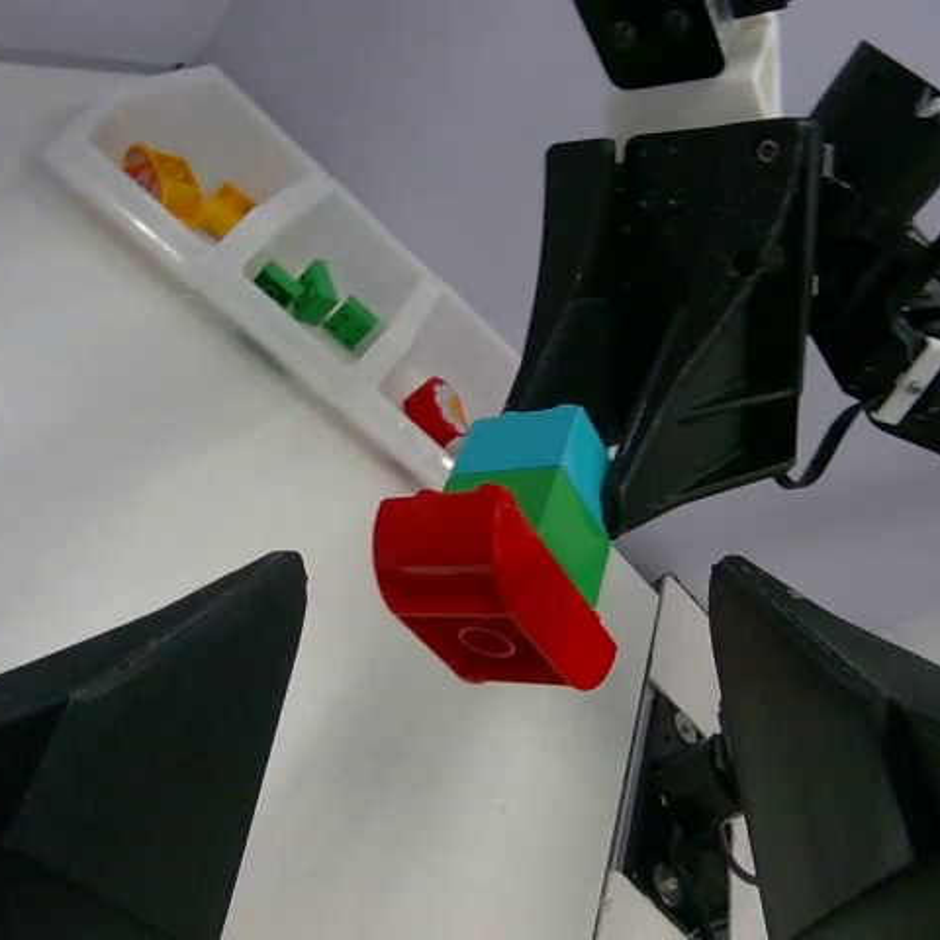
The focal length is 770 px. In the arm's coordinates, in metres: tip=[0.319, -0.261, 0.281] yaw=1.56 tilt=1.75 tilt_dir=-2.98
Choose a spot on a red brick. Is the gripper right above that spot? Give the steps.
Red brick: at (482, 590)
Spot straight below the gripper: (500, 568)
Error right in the image ≈ -0.002 m
Error up in the image ≈ -0.005 m
Image right, in the arm's axes = (cos(yaw), sin(yaw)) = (cos(1.56), sin(1.56)) = (0.011, 1.000)
Image up, in the arm's axes = (-sin(yaw), cos(yaw)) = (-1.000, 0.011)
Move = error right · image right + error up · image up = -0.002 · (0.011, 1.000) + (-0.005) · (-1.000, 0.011) = (0.005, -0.002) m
New position = tip + move = (0.319, -0.261) + (0.005, -0.002) = (0.324, -0.263) m
Distance to move = √(0.005² + (-0.002)²) = 0.005 m
Lined up (within 0.02 m)? 0.005 < 0.02, so yes
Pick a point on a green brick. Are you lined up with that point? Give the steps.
Green brick: at (557, 519)
Spot straight below the gripper: (500, 568)
Error right in the image ≈ 0.010 m
Error up in the image ≈ 0.018 m
Image right, in the arm's axes = (cos(yaw), sin(yaw)) = (cos(1.56), sin(1.56)) = (0.011, 1.000)
Image up, in the arm's axes = (-sin(yaw), cos(yaw)) = (-1.000, 0.011)
Move = error right · image right + error up · image up = 0.010 · (0.011, 1.000) + 0.018 · (-1.000, 0.011) = (-0.018, 0.010) m
New position = tip + move = (0.319, -0.261) + (-0.018, 0.010) = (0.301, -0.251) m
Distance to move = √((-0.018)² + 0.010²) = 0.021 m
Lined up (within 0.02 m)? 0.021 ≥ 0.02, so no
